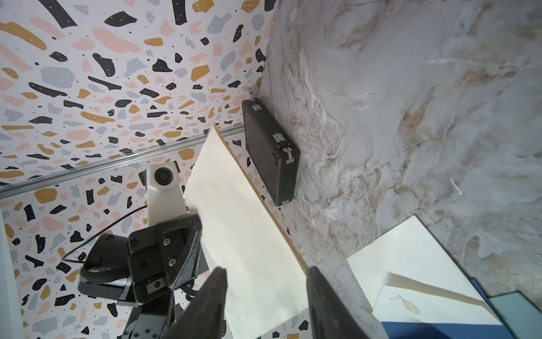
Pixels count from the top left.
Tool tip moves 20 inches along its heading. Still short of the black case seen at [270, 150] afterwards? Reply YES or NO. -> NO
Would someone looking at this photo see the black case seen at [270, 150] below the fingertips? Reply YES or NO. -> NO
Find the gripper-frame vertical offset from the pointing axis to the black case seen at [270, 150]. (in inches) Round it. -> down: 4
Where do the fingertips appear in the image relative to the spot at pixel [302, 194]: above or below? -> below
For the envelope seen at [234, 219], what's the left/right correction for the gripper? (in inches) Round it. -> left: 1
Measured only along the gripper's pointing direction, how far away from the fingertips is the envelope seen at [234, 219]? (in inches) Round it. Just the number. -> 2
